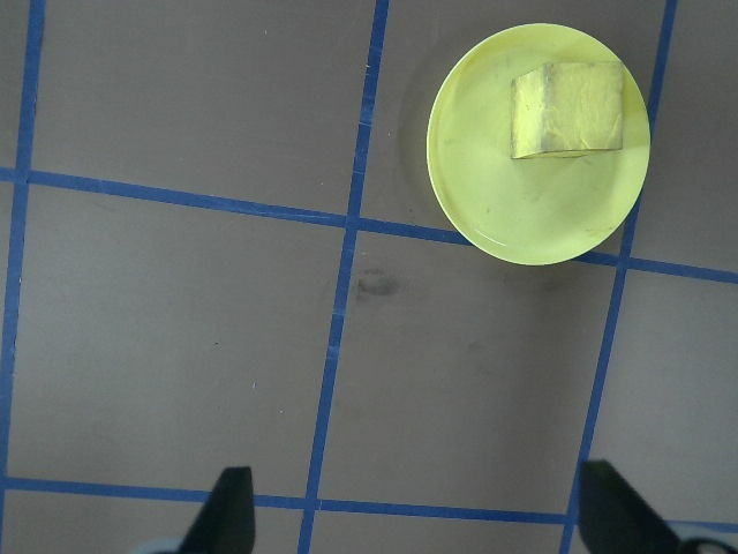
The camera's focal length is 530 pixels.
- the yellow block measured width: 8.0 cm
